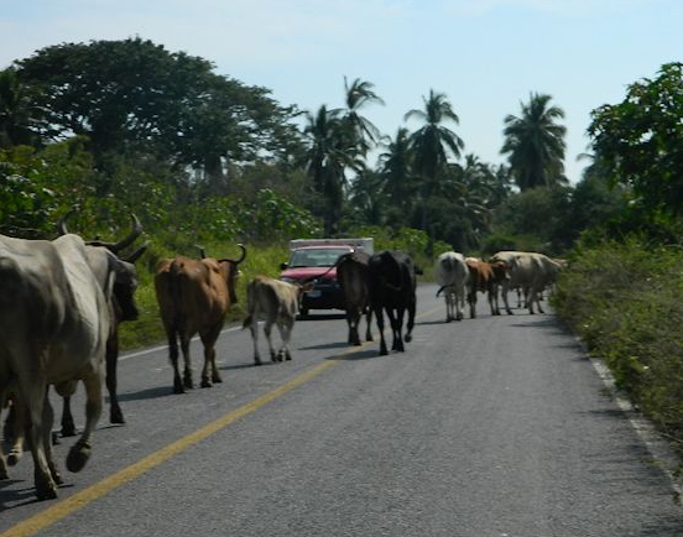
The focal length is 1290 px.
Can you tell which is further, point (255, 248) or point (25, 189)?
point (255, 248)

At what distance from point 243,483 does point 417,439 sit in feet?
7.86

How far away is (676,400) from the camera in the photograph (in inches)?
390

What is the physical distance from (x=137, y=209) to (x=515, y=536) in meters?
29.3

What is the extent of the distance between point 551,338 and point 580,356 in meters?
4.01

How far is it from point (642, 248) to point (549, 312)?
9446 mm

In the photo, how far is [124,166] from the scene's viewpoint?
38601 mm

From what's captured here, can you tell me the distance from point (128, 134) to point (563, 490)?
33049 millimetres

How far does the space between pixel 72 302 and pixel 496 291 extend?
2446 cm

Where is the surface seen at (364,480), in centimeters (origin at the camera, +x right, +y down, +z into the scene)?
(16, 149, 909)

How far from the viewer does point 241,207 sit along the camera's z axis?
169 ft

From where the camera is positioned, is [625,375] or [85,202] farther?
[85,202]

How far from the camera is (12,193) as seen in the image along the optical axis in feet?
71.7

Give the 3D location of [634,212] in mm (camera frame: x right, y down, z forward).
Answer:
(5485, -1055, 24230)

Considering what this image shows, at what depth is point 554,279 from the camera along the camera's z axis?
34.1 metres

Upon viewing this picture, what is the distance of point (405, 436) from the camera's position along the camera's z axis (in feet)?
36.7

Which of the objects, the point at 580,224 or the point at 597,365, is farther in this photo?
the point at 580,224

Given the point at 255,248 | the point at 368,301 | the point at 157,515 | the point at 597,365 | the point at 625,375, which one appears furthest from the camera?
the point at 255,248

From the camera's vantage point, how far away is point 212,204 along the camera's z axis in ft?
153

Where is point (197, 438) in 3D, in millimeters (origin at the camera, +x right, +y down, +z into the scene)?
(-1237, 1460, 11094)

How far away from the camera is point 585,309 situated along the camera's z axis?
77.3 ft

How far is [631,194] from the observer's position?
75.1 feet

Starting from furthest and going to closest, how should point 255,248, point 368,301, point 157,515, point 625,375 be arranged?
point 255,248 > point 368,301 > point 625,375 > point 157,515
